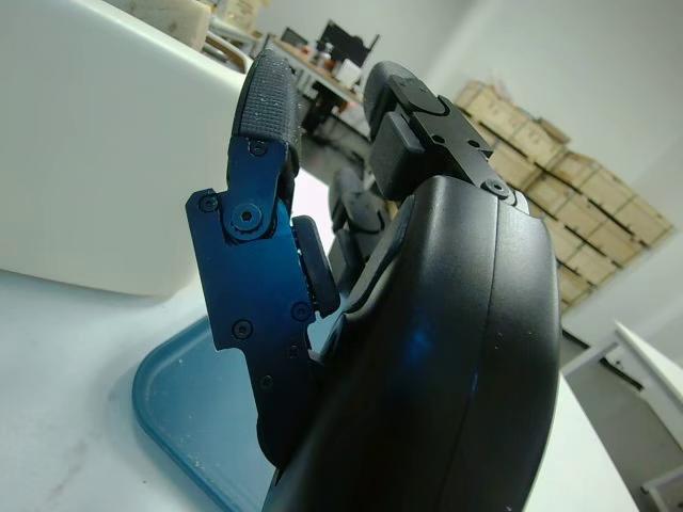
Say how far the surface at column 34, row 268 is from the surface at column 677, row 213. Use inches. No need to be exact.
The distance is about 158 inches.
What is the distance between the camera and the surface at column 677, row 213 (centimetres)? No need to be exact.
It's 267 centimetres away.
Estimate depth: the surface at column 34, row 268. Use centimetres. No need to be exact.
Maybe 19 centimetres.
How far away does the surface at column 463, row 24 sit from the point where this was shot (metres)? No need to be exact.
3.11 metres or so.
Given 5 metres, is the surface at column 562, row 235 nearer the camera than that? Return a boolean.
true
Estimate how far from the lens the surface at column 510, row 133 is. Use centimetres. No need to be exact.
Somewhere near 302 centimetres.
